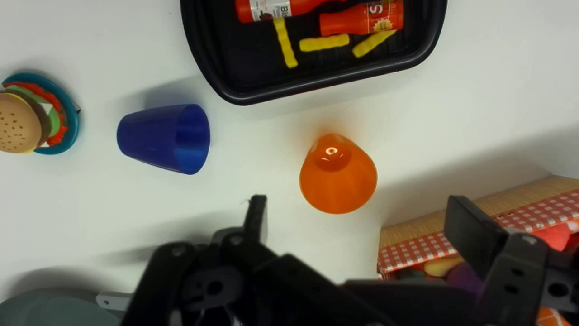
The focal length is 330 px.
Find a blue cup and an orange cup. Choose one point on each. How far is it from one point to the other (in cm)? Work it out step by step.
Blue cup: at (151, 137), depth ≈ 34.2 cm
Orange cup: at (337, 185), depth ≈ 35.3 cm
Difference in the image plane ≈ 19.9 cm
Depth difference = 35.3 − 34.2 = 1.1 cm
Straight-line distance = √(difference in the image plane² + depth difference²) = √(19.9² + 1.1²) = 19.9 cm
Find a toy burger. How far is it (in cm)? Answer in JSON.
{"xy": [18, 122], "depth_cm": 34.0}
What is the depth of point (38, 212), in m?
0.458
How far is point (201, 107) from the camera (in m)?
0.391
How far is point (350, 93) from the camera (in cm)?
37.9
